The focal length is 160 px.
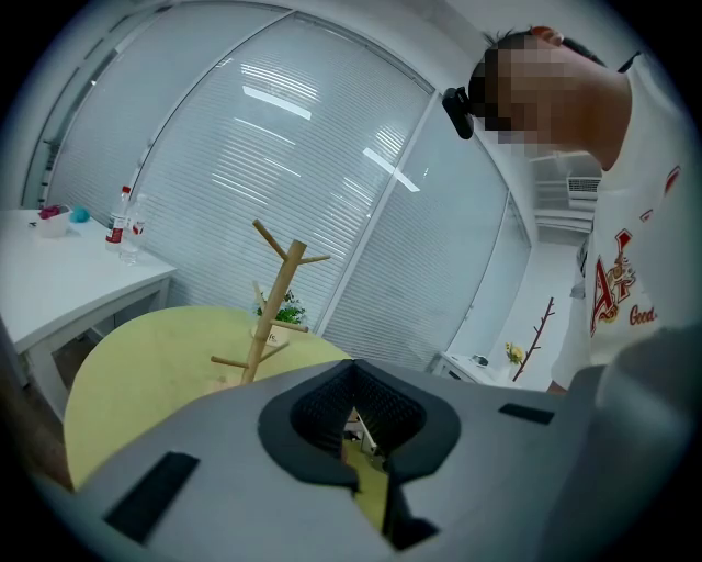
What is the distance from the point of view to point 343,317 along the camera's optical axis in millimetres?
819

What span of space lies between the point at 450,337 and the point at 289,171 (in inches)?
58.94

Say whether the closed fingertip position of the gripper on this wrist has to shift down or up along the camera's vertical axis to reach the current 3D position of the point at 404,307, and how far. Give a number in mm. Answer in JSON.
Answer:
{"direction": "down", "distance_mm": 108}

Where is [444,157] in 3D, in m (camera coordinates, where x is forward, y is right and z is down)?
(0.789, 0.564, -0.742)

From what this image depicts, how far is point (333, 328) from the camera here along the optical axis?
0.815m

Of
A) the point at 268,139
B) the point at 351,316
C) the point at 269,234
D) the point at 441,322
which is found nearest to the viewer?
the point at 269,234

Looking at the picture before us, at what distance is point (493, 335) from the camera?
4.898ft

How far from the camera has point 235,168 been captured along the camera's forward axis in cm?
50.7

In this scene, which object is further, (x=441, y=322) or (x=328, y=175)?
(x=441, y=322)

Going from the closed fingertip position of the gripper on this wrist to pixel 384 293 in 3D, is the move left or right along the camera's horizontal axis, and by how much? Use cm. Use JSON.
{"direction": "right", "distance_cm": 16.6}

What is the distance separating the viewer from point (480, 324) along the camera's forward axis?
51.26 inches

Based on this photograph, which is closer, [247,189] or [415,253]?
[247,189]

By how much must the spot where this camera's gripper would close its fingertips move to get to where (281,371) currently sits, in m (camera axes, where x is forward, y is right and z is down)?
(0.293, -0.201, 0.199)

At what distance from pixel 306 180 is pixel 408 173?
1.694 feet

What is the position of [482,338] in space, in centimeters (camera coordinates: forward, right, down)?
(139.3, 134.0, 60.2)

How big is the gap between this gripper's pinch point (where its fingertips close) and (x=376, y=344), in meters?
0.891

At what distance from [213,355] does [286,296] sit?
10.99 inches

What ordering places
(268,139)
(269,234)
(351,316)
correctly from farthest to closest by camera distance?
(351,316) > (268,139) > (269,234)

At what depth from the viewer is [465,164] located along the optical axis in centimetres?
84.9

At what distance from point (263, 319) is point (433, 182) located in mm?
1032

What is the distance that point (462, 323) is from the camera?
1174 millimetres

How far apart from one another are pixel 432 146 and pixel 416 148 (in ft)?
0.451

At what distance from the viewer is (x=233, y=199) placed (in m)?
0.538

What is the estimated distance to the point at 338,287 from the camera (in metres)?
0.756

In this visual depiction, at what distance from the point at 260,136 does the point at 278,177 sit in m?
0.203

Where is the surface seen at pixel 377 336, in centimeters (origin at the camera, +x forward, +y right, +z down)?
(91.5, 15.1, 32.3)
